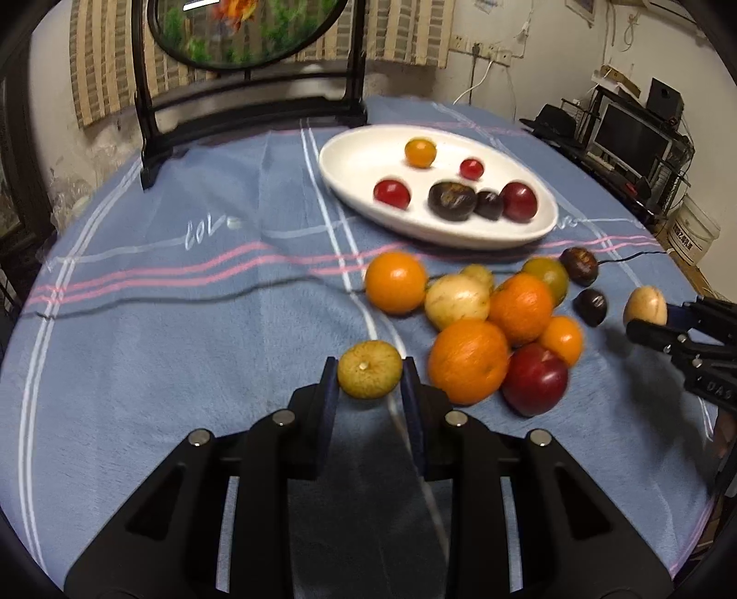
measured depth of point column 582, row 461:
0.110 m
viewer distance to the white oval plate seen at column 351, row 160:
0.291 m
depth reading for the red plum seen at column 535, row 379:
0.119 m
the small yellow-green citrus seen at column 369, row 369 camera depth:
0.105 m
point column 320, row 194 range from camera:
0.256 m
